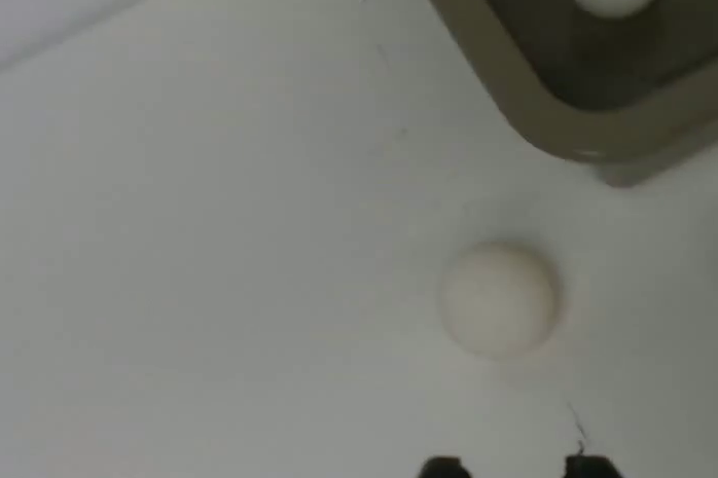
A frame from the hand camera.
- How wide is the ball at 497,286 from the gripper's point of view?
- 4.2 cm
- Tell me how far into the scene the ball at 497,286 sits, measured from the camera.
- 31.8 cm
